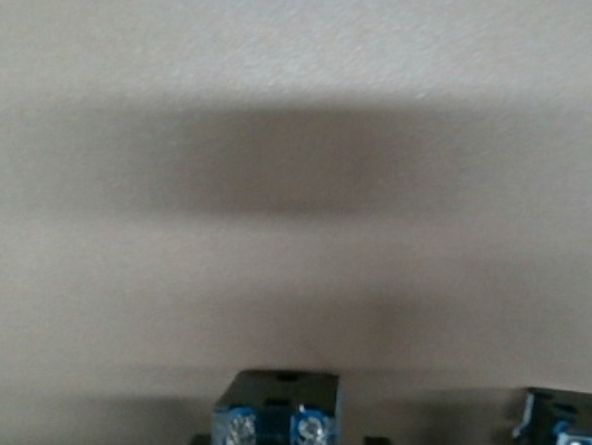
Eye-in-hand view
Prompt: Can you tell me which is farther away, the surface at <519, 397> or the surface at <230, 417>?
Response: the surface at <519, 397>

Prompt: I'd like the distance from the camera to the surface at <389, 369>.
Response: around 6.6in

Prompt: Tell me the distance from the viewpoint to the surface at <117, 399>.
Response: around 6.9in

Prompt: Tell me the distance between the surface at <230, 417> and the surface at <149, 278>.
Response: around 1.9in

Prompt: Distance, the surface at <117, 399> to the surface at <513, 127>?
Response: around 5.3in

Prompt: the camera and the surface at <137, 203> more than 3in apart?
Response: yep

